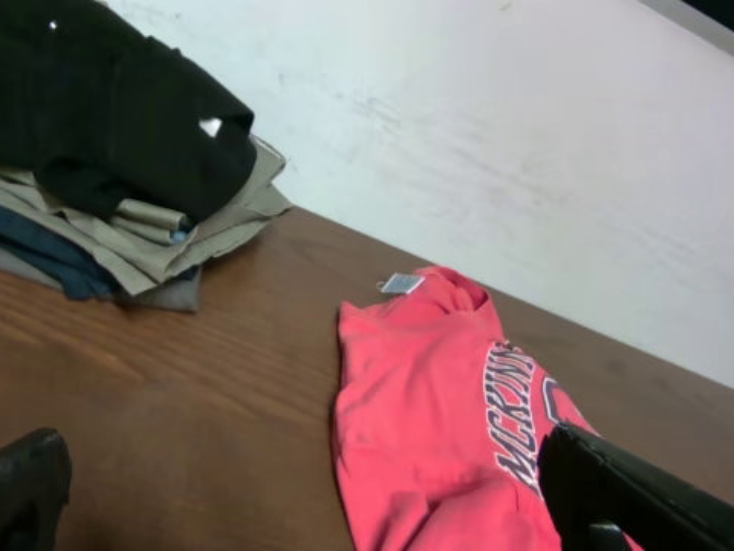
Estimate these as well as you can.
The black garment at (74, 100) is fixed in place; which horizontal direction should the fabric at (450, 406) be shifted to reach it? left
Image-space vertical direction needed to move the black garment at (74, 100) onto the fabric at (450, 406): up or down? down
